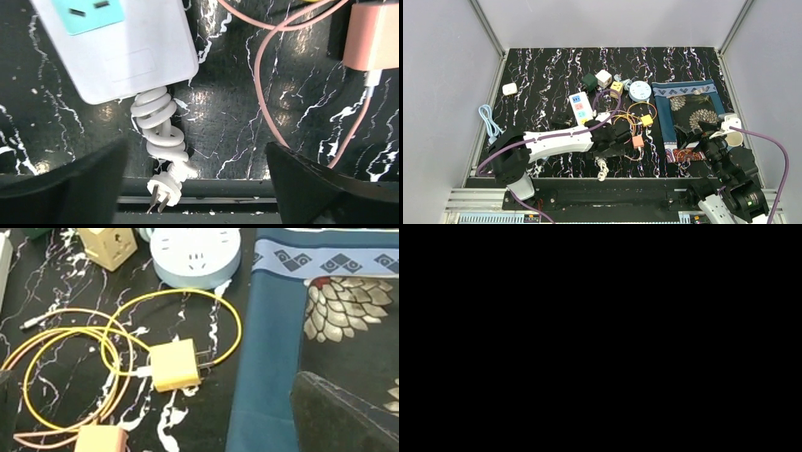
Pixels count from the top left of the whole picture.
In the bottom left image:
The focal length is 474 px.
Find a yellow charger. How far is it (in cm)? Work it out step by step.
Pixel: (175, 365)
Endpoints: (151, 370), (197, 361)
Size in the image = √((197 − 151)² + (370 − 361)²) = 47 px
Real size ≈ 4.4 cm
Distance = focal length × real size / size in the image = 474 × 4.4 / 47 = 44.4 cm
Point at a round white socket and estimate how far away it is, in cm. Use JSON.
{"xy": [193, 245], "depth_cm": 52.3}
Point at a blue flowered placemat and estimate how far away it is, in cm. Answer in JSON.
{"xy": [347, 290], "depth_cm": 45.9}
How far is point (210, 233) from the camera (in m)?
0.530
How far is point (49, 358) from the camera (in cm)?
50.9
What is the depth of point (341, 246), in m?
0.520
